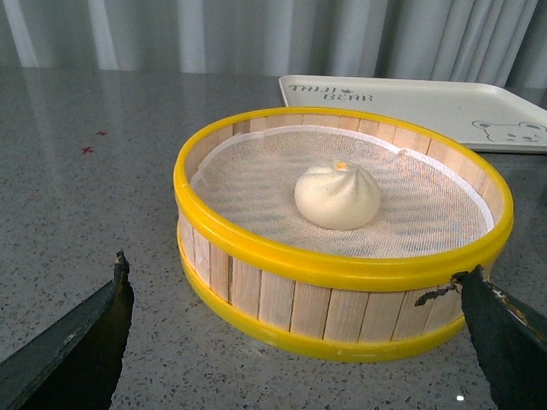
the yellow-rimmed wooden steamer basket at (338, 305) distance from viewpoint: 19 cm
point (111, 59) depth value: 68 cm
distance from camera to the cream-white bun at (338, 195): 25 cm
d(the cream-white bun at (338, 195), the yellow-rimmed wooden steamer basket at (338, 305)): 9 cm
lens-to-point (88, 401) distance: 8 cm
